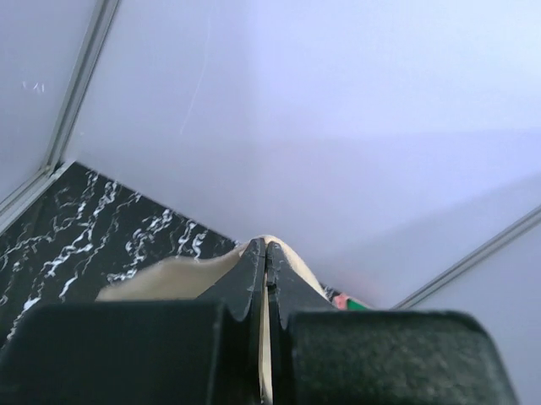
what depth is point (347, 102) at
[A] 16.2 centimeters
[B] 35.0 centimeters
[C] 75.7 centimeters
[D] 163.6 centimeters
C
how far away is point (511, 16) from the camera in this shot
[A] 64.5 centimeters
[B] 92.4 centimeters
A
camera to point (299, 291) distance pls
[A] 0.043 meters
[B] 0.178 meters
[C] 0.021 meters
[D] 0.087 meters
D
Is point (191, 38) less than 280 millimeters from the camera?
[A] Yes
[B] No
B
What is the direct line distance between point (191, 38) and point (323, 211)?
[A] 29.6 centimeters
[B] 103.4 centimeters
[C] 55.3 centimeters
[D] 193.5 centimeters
C
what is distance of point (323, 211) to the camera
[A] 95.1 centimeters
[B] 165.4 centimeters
A
